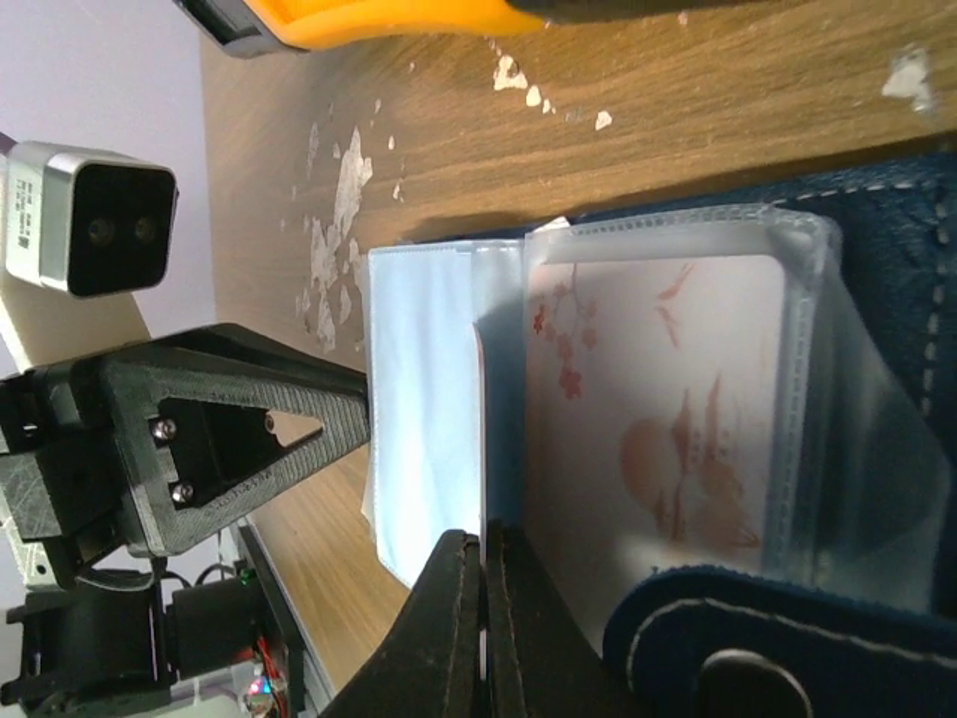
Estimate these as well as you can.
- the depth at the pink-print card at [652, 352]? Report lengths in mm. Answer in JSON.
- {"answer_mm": 88}
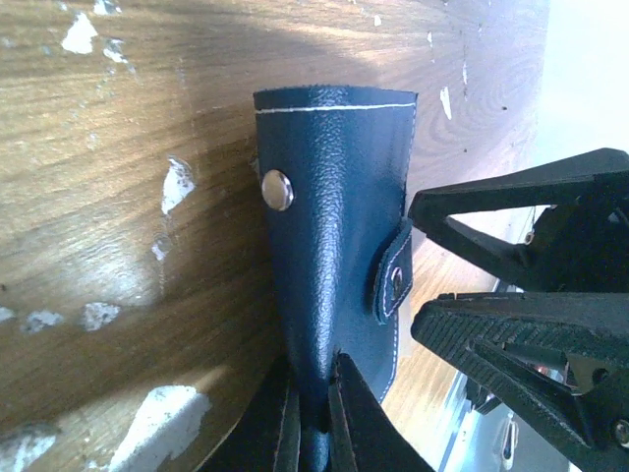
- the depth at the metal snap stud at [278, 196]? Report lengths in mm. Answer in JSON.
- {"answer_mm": 61}
